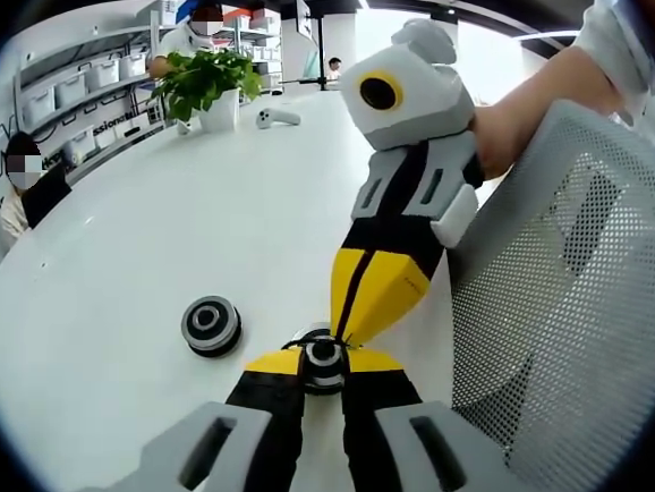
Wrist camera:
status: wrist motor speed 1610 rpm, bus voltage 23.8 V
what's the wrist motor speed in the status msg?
The wrist motor speed is 1610 rpm.
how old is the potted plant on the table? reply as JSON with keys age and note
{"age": null, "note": "can't tell the plant's age from a photo"}
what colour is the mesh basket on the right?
The mesh basket is grey.
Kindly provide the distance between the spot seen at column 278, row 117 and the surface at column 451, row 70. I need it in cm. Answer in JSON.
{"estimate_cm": 58.6}
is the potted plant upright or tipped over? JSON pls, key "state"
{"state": "upright"}
